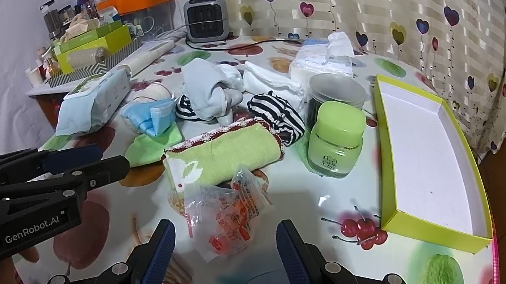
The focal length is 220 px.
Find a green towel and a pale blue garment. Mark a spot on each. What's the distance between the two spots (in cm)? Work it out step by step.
Green towel: at (210, 158), depth ~ 20.6 cm
Pale blue garment: at (153, 117), depth ~ 22.6 cm
Offset in the image plane ~ 7.7 cm
Depth offset = 22.6 - 20.6 = 2.0 cm
Distance = sqrt(offset in the image plane**2 + depth offset**2) = sqrt(7.7**2 + 2.0**2) = 8.0 cm
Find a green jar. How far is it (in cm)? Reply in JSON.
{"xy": [334, 147], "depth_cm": 18.1}
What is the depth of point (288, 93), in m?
0.273
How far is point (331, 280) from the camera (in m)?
0.068
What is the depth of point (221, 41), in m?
0.550
